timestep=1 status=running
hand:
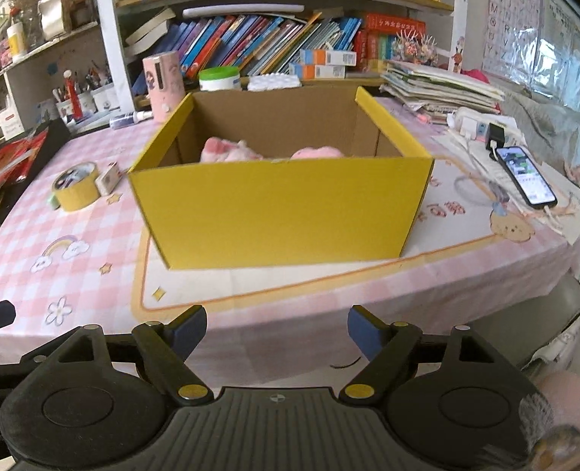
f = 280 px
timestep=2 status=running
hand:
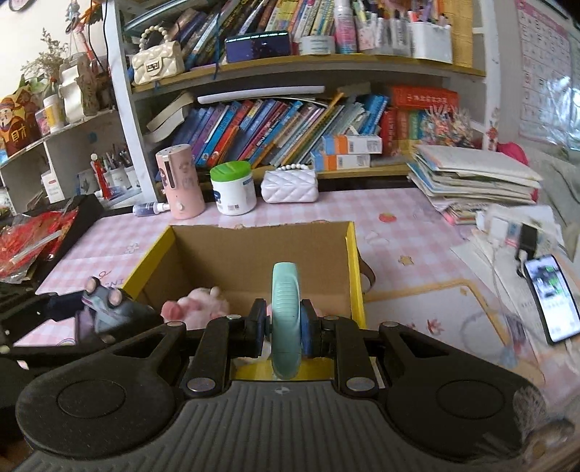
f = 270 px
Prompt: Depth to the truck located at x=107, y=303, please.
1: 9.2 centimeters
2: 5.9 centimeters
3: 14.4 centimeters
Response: 3

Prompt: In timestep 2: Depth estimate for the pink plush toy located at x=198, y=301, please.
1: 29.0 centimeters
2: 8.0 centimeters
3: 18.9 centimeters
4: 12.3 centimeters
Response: 1

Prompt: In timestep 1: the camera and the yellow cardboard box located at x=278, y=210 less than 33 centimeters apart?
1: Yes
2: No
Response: 1

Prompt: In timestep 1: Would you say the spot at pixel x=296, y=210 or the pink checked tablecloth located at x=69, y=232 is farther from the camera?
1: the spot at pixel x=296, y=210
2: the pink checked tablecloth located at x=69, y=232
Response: 2

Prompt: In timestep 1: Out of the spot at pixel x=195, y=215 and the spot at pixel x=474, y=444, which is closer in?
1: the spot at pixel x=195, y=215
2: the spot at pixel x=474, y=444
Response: 2

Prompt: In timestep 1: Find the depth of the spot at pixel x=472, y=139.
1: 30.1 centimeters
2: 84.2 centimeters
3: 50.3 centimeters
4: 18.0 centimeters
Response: 3

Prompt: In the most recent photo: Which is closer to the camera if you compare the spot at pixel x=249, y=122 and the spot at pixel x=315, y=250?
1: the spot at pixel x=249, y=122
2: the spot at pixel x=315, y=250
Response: 2

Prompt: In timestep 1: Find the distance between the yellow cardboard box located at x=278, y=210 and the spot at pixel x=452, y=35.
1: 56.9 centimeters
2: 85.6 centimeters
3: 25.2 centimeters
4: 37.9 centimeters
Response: 2

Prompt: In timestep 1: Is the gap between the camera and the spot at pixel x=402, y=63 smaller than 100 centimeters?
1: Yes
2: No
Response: 1

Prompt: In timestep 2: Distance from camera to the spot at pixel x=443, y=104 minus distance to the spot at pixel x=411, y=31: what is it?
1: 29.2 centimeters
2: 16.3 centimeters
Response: 2

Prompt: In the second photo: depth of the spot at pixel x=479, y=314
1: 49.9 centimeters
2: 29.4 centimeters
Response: 2

